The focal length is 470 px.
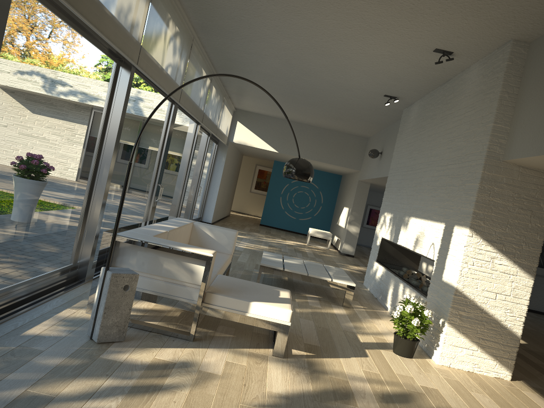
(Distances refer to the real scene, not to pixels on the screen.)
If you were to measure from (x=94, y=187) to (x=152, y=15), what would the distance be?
1748 millimetres

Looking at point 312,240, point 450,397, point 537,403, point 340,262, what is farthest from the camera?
point 312,240

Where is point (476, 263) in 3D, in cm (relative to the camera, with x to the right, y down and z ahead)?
(187, 60, 431)

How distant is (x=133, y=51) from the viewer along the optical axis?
168 inches

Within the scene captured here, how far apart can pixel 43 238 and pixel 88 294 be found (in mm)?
686

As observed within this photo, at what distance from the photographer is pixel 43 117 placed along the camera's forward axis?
3.29 meters

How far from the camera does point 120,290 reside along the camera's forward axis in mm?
3124

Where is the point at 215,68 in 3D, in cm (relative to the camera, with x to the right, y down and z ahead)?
(-96, -222, 806)

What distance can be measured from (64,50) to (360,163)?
943 centimetres

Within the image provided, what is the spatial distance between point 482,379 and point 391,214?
3.31 metres

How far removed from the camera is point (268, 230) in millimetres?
14223

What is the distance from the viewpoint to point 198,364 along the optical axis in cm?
312

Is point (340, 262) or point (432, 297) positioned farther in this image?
point (340, 262)

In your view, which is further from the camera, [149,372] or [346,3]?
[346,3]

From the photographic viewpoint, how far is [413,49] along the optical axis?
510cm

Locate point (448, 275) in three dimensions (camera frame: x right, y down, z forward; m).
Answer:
(1.69, 0.74, 4.52)

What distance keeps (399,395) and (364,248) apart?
1267cm

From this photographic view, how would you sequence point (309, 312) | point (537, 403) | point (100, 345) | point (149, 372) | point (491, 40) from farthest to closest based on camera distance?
point (309, 312) > point (491, 40) > point (537, 403) > point (100, 345) > point (149, 372)

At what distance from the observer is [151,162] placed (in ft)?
19.3

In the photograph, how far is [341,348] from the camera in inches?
163

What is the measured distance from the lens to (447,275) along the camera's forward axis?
4532mm

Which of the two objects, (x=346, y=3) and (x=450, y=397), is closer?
(x=450, y=397)

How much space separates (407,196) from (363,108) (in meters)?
2.63
